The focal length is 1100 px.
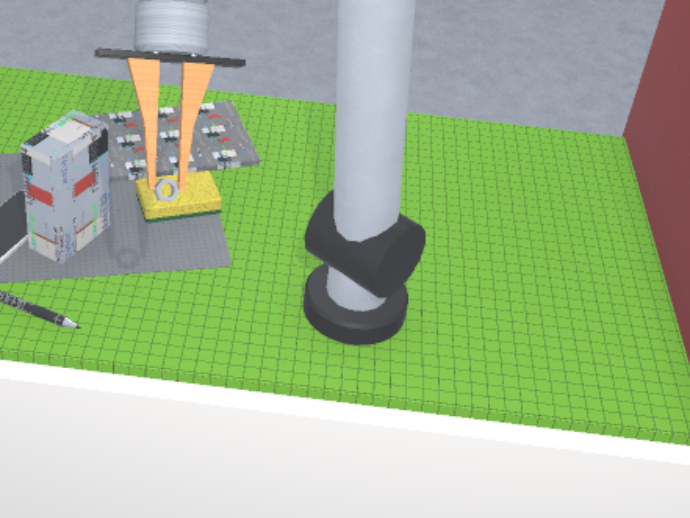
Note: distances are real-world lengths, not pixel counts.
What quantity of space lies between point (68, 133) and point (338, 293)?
1.265 feet

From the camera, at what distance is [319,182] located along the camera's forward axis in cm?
158.4

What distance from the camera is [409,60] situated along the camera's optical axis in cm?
110.3

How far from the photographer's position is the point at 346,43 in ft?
3.537

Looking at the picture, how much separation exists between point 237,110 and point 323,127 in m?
0.139

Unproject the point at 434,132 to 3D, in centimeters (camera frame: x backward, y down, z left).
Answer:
(-171.8, -19.8, -13.9)

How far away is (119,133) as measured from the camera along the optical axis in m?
1.604

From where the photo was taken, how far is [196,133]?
162.6cm

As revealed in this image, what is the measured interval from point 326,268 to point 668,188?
0.496 m

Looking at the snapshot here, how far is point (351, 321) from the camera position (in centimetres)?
131.9

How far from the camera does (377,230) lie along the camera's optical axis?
4.102ft

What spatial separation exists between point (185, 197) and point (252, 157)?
15.8 cm

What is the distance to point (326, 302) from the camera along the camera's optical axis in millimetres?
1339

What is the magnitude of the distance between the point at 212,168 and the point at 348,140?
45.4 centimetres

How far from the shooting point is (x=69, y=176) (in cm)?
131.9

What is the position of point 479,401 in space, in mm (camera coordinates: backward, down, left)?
(-1295, 164, -155)

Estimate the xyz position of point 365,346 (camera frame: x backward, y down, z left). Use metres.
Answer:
(-1.340, 0.106, -0.024)
